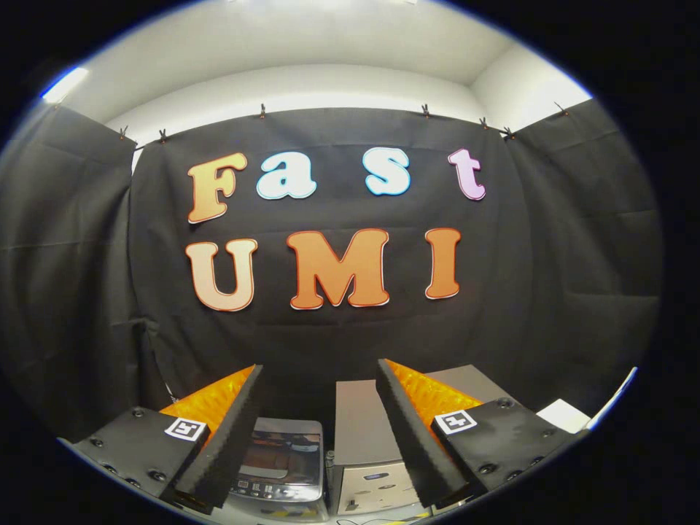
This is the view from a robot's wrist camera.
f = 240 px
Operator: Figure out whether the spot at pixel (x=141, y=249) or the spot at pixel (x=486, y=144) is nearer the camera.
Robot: the spot at pixel (x=141, y=249)
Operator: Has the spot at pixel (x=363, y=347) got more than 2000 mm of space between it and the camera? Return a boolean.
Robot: false
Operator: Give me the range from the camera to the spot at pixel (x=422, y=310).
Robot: 891 mm
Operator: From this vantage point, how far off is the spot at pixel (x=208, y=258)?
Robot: 819 mm
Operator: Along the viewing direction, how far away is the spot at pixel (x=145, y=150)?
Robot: 731 mm
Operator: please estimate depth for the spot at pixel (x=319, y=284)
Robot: 861 mm
